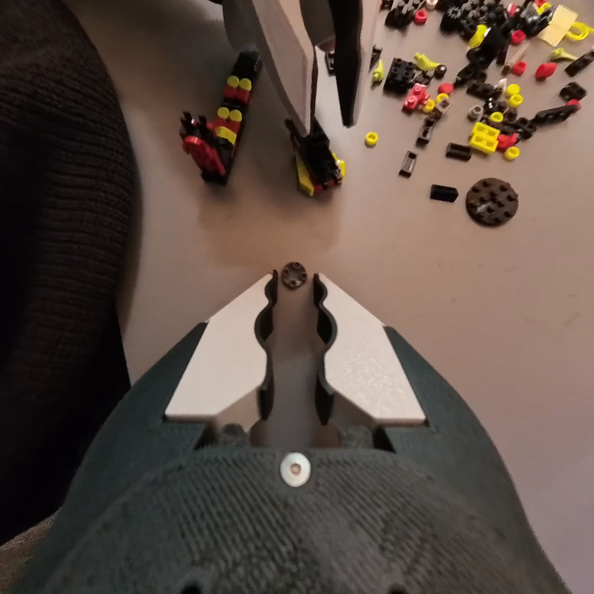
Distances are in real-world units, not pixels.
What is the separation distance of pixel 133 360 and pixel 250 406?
0.12m

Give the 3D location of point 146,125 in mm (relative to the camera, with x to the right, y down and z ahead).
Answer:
(-104, -118, 171)

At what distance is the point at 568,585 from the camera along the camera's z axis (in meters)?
0.13

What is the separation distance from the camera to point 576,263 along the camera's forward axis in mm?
158

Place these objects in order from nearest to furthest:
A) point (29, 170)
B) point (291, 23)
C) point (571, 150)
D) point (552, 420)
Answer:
point (291, 23) → point (29, 170) → point (552, 420) → point (571, 150)

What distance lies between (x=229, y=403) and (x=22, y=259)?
13.3 centimetres

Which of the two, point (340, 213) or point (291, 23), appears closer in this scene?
point (291, 23)

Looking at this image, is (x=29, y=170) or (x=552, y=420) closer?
(x=29, y=170)

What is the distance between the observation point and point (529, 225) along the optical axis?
0.16 metres

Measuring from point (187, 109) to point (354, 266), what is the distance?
0.521 feet

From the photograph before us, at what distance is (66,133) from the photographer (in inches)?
5.16

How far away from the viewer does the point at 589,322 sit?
0.15 metres

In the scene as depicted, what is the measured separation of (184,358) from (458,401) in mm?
81

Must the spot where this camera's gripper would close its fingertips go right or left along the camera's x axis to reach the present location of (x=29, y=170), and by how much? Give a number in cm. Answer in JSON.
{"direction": "left", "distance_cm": 13.1}

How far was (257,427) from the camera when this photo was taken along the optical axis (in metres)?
0.14

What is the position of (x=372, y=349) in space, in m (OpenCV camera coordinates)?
(0.025, 0.017, 0.083)

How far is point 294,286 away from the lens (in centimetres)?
15.4

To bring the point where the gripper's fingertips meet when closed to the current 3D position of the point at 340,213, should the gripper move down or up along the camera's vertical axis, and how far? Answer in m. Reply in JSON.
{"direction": "up", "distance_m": 0.040}

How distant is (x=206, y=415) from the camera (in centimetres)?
6.3

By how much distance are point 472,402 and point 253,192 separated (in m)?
0.19

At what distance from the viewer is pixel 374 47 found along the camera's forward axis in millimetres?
177

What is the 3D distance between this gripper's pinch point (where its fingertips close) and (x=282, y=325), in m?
0.03

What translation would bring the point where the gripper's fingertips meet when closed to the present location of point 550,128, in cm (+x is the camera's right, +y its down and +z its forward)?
(17.5, -10.2, 1.9)

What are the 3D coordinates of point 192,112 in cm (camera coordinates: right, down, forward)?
(-7.2, -12.8, 17.3)

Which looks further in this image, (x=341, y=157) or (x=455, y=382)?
(x=341, y=157)

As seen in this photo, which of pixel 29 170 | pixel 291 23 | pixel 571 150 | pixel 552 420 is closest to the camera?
pixel 291 23

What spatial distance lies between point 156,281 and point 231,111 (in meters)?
0.12
